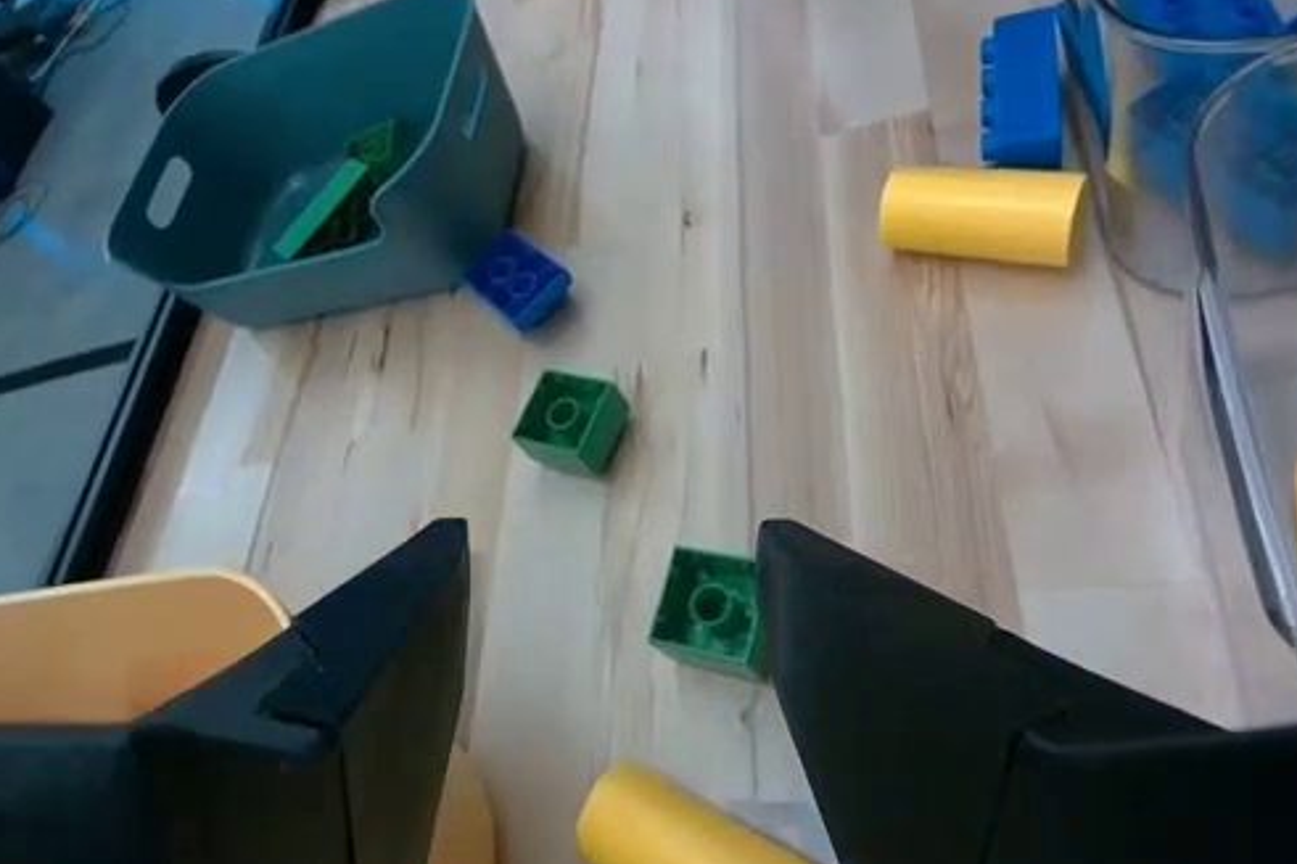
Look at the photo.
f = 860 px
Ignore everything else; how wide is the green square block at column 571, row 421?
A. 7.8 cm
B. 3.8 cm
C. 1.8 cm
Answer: B
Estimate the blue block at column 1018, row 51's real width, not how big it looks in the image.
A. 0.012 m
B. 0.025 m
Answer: B
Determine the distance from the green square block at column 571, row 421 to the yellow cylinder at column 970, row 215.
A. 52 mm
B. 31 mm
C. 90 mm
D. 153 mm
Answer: D
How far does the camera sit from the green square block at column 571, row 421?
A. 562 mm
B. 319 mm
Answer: B
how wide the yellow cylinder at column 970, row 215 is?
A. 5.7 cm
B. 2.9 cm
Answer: B
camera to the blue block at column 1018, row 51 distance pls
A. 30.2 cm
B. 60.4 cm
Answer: A
